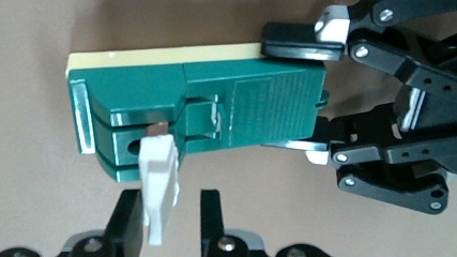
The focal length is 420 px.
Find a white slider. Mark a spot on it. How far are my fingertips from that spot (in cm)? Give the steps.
Where the fingertips would meet: at (171, 219), depth ≈ 16.4 cm
White slider: at (158, 156), depth ≈ 15.4 cm
Forward = object depth − fingertip depth = 15.4 − 16.4 = -1.0 cm
Right of the fingertips ≈ -0.4 cm
Down from the fingertips ≈ -2.7 cm
Distance = √(forward² + right² + down²) = √((-1.0)² + (-0.4)² + (-2.7)²) = 2.9 cm
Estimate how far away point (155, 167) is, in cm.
15.2
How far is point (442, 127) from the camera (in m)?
0.195
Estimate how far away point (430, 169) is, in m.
0.220
